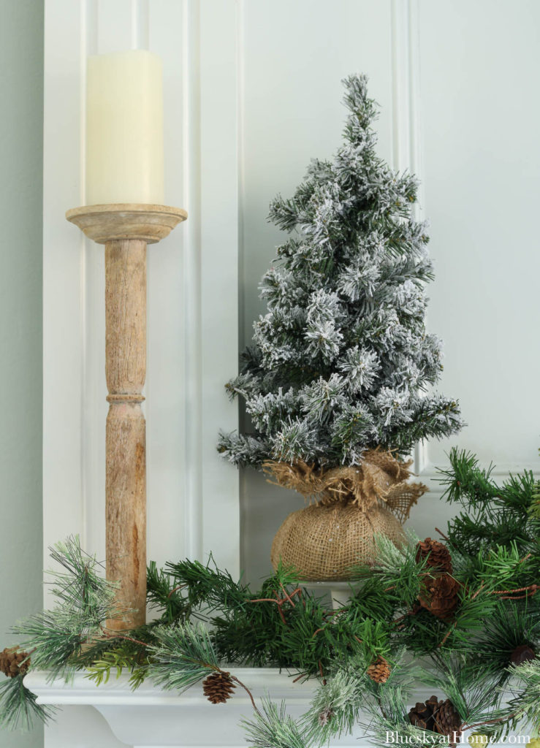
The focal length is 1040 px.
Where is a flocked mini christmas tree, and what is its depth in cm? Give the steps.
Position in the image: (343, 334)
Opposite edges: (331, 502), (361, 75)
Size in the image = √((361 - 331)² + (502 - 75)²) = 428 px
True size ≈ 44.5 cm
Depth = focal length × true size / size in the image = 1040 × 44.5 / 428 = 108.1 cm
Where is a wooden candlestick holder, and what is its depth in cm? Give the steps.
Position in the image: (126, 383)
Opposite edges: (126, 207), (126, 628)
Size in the image = 628 - 207 = 421 px
True size ≈ 43.3 cm
Depth = focal length × true size / size in the image = 1040 × 43.3 / 421 = 107.0 cm
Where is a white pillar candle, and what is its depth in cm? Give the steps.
Position in the image: (125, 128)
Opposite edges: (123, 201), (126, 52)
Size in the image = √((126 - 123)² + (201 - 52)²) = 149 px
True size ≈ 15.3 cm
Depth = focal length × true size / size in the image = 1040 × 15.3 / 149 = 106.8 cm
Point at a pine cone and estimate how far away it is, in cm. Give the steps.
Position in the image: (440, 595)
Opposite edges: (437, 575), (443, 620)
Size in the image = √((443 - 437)² + (620 - 575)²) = 45 px
True size ≈ 4.1 cm
Depth = focal length × true size / size in the image = 1040 × 4.1 / 45 = 94.8 cm
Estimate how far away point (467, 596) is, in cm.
95.8
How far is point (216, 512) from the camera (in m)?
1.15
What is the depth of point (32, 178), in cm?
128.1
